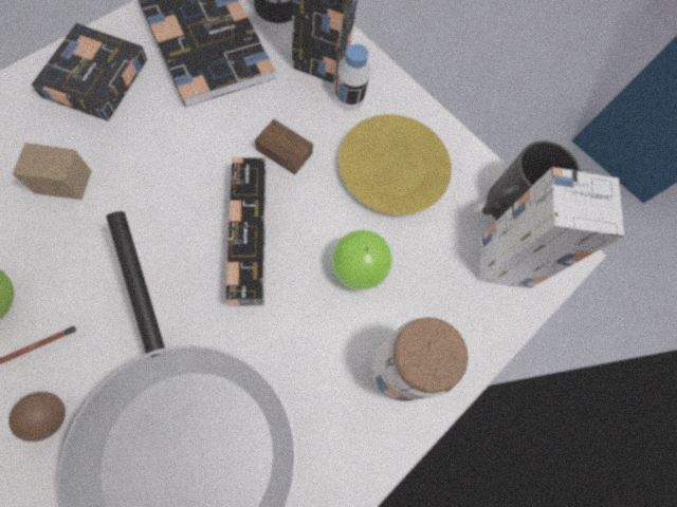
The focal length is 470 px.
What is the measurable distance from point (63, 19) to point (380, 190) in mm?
1838

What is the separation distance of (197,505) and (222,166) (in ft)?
1.385

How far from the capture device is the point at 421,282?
0.626 m

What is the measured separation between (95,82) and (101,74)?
0.051 ft

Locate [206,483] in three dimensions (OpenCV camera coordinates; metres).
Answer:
(-0.145, 0.254, 0.518)

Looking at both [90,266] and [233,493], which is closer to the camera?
[233,493]

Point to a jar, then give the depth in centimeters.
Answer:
[420,360], 45.5 centimeters

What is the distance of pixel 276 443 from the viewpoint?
530mm

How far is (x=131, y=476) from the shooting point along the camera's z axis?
513 mm

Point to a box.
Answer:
(246,232)

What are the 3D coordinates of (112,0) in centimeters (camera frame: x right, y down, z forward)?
(-91.3, -102.4, 189.9)

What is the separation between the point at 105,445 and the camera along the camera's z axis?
0.521m

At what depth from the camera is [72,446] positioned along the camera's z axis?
1.596 feet

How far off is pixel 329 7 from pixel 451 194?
0.976 ft

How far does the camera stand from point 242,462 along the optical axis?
0.529m

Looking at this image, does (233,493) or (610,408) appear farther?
(610,408)

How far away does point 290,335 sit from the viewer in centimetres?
58.6

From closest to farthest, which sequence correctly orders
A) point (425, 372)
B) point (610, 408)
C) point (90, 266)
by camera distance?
point (425, 372) < point (90, 266) < point (610, 408)

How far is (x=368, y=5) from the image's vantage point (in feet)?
6.638
